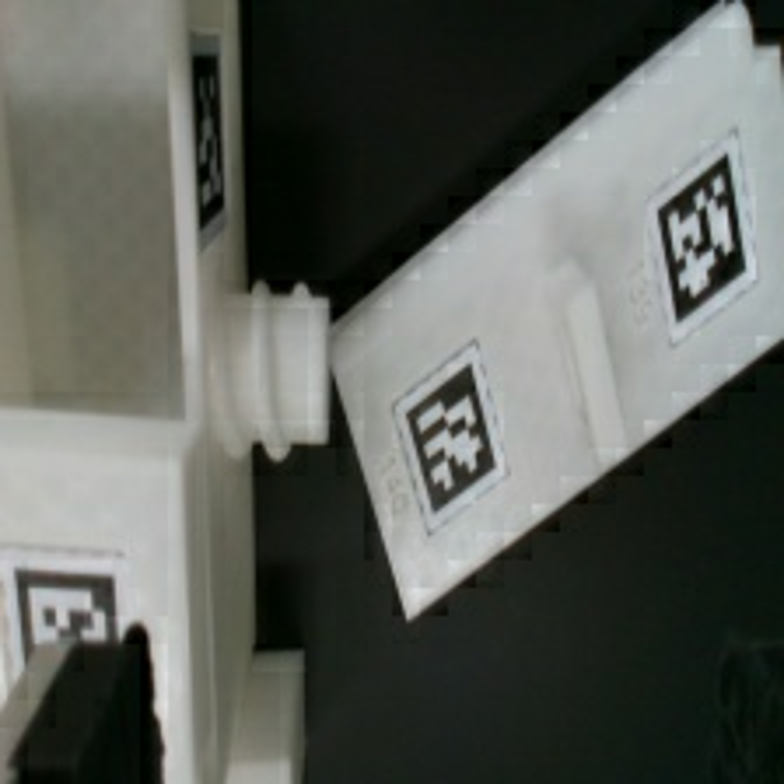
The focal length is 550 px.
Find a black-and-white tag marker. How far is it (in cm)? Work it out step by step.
Pixel: (701, 222)
Endpoints: (655, 245), (752, 231)
Apparent span = √((752 − 655)² + (245 − 231)²) = 98 px
Actual span ≈ 2.7 cm
Distance = focal length × actual span / apparent span = 550 × 2.7 / 98 = 15.2 cm
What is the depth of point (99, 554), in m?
0.111
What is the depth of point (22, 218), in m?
0.152
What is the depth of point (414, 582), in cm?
16.5
